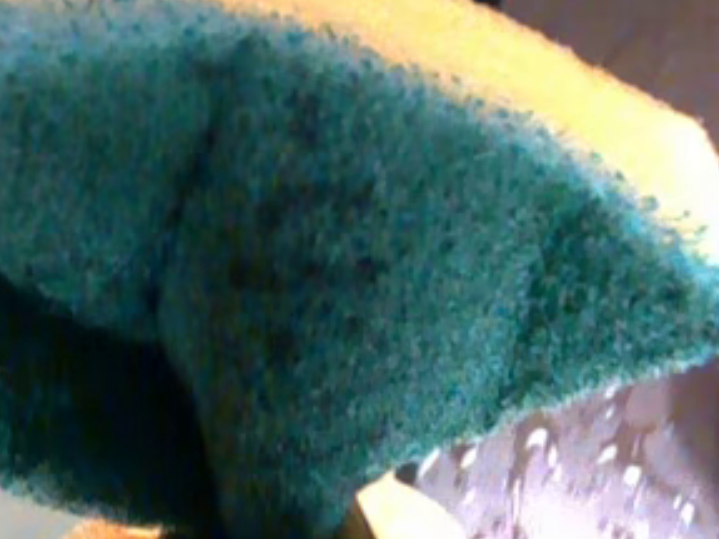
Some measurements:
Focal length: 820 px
Question: I want to know how far the spot at x=647, y=249 is from the camera. Round it.
Answer: about 0.06 metres

Question: Where along the depth axis is the spot at x=41, y=389, counting from the camera? Round it.
Answer: about 0.07 metres

Question: Give me the depth of the spot at x=113, y=289. Round it.
Answer: about 0.07 metres

Question: Camera-wise, the spot at x=564, y=13 or the spot at x=399, y=347, which is closer?
Answer: the spot at x=399, y=347

Question: what depth is the spot at x=184, y=525 at
Round it.
Answer: about 0.08 metres

Question: Where along the depth axis is the spot at x=710, y=18, counting from the camera? Round it.
Answer: about 0.26 metres

